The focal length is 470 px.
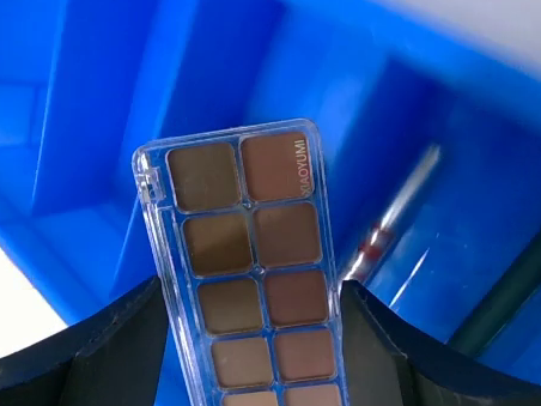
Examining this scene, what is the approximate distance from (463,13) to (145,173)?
0.451 ft

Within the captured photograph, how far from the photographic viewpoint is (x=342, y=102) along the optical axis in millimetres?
217

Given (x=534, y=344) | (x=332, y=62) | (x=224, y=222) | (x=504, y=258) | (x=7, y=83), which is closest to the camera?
(x=224, y=222)

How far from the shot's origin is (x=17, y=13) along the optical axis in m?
0.297

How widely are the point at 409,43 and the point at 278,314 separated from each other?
8.3cm

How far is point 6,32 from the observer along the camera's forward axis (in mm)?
299

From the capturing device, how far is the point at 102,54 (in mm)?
266

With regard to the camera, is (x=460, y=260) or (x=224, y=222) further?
(x=460, y=260)

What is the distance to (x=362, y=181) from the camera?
0.627 ft

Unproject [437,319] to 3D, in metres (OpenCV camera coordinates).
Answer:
(0.075, 0.053, 0.209)

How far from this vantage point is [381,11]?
120 millimetres

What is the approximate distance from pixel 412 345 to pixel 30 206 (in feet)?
0.910

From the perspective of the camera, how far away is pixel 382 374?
8.8cm

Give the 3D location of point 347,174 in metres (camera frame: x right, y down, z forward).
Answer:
(0.029, -0.010, 0.175)

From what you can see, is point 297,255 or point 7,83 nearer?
point 297,255

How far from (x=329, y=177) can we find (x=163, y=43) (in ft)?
0.526

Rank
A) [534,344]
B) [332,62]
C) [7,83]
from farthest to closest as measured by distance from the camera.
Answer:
1. [7,83]
2. [332,62]
3. [534,344]

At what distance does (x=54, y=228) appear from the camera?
29.0 centimetres

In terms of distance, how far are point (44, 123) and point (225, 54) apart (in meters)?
0.118

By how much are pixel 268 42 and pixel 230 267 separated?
13.5 cm

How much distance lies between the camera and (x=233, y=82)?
230mm

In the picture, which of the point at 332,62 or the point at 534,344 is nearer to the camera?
the point at 534,344

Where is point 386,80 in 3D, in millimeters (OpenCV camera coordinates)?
(38, -40, 155)
